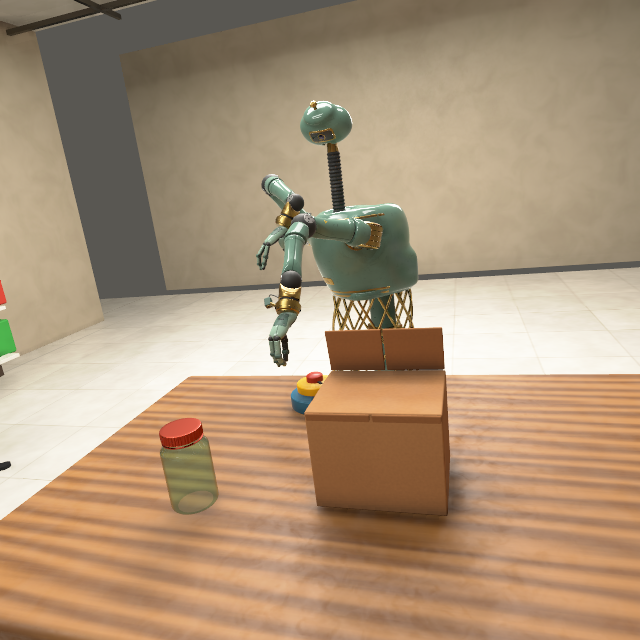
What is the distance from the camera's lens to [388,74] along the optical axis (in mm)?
6391

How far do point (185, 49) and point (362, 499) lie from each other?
25.324ft

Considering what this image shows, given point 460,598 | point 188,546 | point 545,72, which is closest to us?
point 460,598

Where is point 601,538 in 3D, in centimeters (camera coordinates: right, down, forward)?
(40.3, 31.3, 70.1)

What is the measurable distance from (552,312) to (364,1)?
460.0cm

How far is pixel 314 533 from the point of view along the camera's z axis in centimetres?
78.1

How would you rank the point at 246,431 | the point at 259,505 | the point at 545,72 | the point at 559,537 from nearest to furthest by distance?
the point at 559,537, the point at 259,505, the point at 246,431, the point at 545,72

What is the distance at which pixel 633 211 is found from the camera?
609.5 centimetres

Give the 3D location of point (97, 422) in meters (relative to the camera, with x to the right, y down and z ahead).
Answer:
(-1.529, 0.705, 3.364)

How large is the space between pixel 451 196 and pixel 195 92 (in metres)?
3.99

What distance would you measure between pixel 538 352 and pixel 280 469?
3189 millimetres

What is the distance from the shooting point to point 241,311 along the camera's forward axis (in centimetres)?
608.5

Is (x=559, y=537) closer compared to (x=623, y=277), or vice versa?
(x=559, y=537)

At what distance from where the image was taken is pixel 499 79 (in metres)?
6.08

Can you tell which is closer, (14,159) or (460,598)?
(460,598)

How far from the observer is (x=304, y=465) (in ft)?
3.20

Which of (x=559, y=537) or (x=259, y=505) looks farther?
(x=259, y=505)

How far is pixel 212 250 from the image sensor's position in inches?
306.64

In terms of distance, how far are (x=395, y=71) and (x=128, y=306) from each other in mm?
4953

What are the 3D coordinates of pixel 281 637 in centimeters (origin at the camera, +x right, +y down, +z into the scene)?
(-4.8, 39.3, 60.6)

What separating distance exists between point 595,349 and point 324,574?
352.9 cm

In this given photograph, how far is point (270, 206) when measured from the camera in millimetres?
7327

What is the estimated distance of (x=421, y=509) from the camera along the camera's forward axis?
2.597 feet
